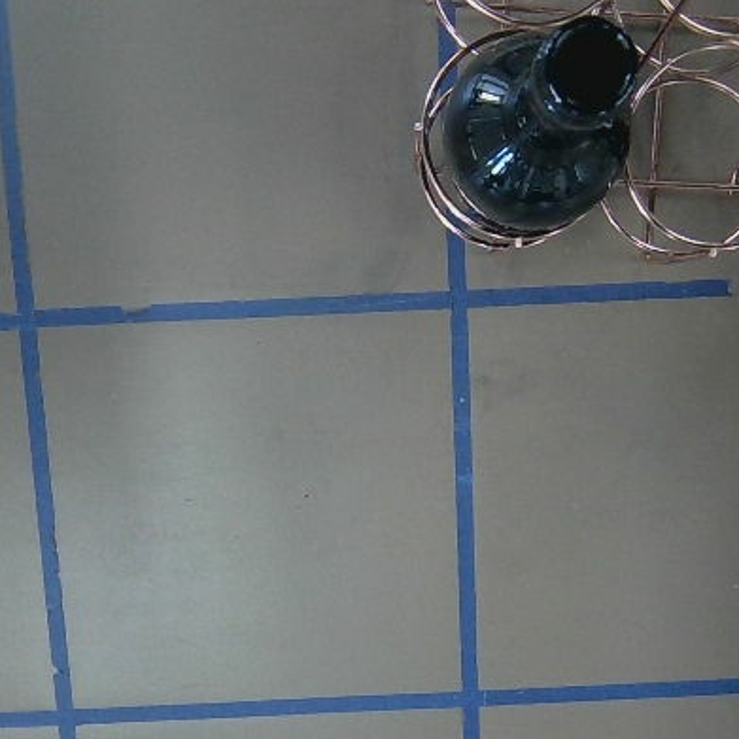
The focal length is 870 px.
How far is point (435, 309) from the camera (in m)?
0.493
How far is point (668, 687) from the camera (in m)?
0.527
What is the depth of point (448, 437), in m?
0.504
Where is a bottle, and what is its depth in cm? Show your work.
Location: (560, 163)
Edge pixels: (447, 109), (629, 134)
Span in the image = sqrt((629 - 447)^2 + (134 - 109)^2) = 184 px
True span: about 7.1 cm
Distance = focal length * true span / span in the image = 870 * 7.1 / 184 = 33.6 cm
